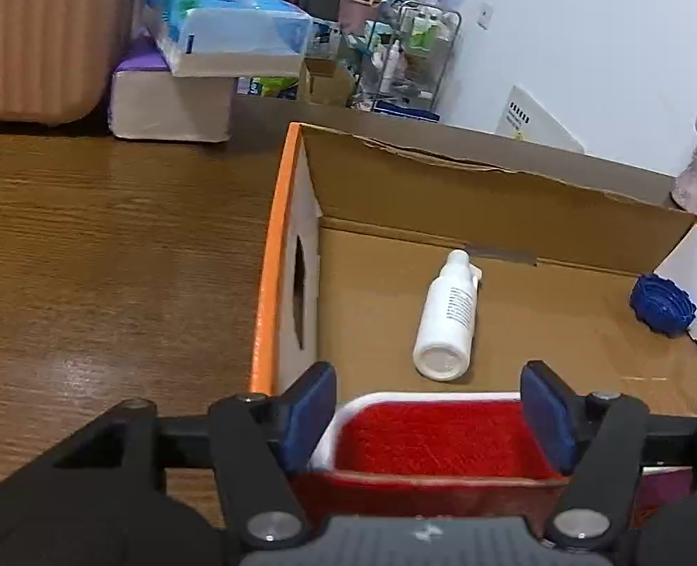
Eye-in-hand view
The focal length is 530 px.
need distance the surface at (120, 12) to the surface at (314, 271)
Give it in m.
Around 0.263 metres, point to point.
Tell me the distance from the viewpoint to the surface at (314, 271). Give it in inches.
Estimated at 11.3 inches.
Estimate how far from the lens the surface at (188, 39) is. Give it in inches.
The camera is 12.6 inches from the surface at (188, 39).
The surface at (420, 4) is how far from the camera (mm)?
Around 1764 millimetres.
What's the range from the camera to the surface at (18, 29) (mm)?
It's roughly 302 millimetres from the lens.
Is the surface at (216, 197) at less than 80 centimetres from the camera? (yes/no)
Yes.
